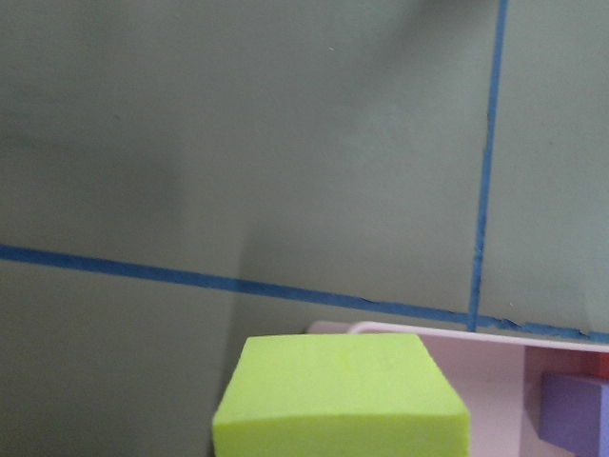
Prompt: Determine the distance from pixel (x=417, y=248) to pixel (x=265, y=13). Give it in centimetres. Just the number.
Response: 23.8

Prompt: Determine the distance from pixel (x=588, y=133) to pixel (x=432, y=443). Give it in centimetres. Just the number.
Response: 44.7

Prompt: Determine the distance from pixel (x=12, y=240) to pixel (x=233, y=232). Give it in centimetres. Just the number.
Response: 15.0

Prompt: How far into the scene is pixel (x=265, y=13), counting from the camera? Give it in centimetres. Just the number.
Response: 36.8

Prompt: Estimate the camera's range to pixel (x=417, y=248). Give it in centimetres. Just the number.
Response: 39.1

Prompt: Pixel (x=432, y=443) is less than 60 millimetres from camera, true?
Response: no

